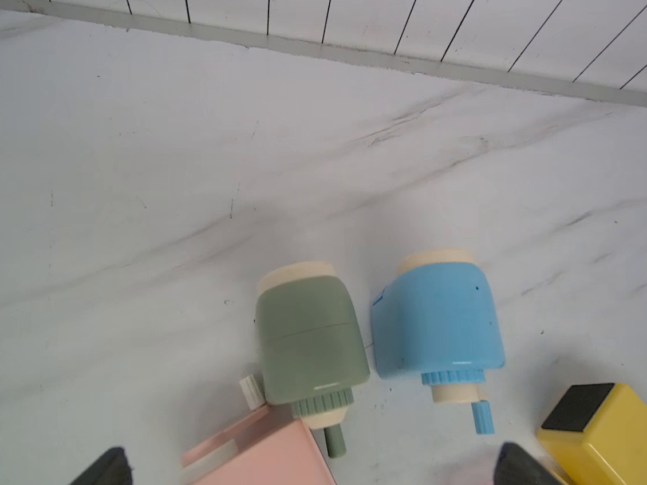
left or right of the gripper, the yellow sharpener located at column 634, row 468?
=> Right
How far is the green sharpener located at column 310, row 335 from my fingertips?
=> About 101 millimeters
How much more forward travel do the fingers need to be level with the yellow sharpener located at column 634, row 468?
=> About 85 millimeters
